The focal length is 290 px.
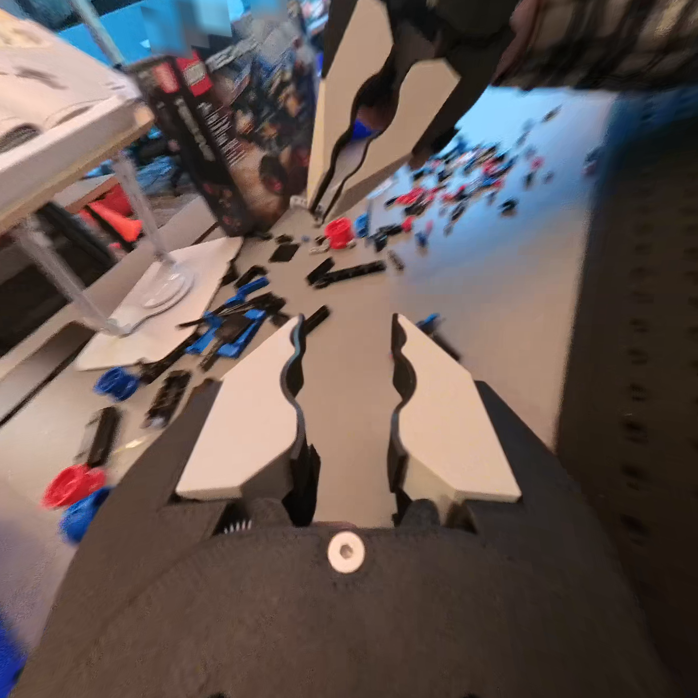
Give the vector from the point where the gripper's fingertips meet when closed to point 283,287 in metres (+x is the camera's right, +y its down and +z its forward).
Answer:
(-0.074, -0.054, 0.175)

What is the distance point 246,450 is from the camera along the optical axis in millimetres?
71

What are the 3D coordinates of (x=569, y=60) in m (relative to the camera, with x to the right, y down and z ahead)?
(0.158, -0.207, 0.210)

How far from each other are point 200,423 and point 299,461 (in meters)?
0.029

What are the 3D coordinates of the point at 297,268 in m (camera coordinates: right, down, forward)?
(-0.059, -0.094, 0.340)

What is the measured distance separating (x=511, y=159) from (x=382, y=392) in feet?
1.038

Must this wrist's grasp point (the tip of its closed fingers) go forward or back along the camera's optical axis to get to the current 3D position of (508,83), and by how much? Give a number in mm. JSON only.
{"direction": "forward", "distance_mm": 76}

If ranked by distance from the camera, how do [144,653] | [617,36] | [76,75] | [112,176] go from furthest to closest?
[112,176] > [76,75] > [617,36] > [144,653]

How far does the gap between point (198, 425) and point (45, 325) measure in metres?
0.582

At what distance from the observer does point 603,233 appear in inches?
8.50

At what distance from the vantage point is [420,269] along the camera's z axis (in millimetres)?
275

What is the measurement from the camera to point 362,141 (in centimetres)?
51.9

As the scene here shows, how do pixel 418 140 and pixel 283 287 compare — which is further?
pixel 283 287

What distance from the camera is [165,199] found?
3314 mm

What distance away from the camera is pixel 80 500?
20.2cm

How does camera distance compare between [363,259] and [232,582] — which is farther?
[363,259]

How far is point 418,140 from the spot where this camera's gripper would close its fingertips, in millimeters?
112

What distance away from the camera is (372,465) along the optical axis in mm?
182

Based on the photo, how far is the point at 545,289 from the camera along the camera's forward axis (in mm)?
220

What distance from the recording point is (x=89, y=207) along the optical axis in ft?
5.069

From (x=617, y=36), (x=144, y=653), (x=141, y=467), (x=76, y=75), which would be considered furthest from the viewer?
(x=76, y=75)

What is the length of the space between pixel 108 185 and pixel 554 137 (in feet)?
5.515

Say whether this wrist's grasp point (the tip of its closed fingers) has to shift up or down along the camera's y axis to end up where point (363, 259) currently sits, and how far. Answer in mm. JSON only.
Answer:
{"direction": "up", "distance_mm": 81}

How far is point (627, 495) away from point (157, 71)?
475 millimetres

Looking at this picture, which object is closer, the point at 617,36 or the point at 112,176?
the point at 617,36

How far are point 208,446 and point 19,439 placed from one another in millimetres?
391

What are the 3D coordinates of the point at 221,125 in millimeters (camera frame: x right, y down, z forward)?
(-143, -251, 328)
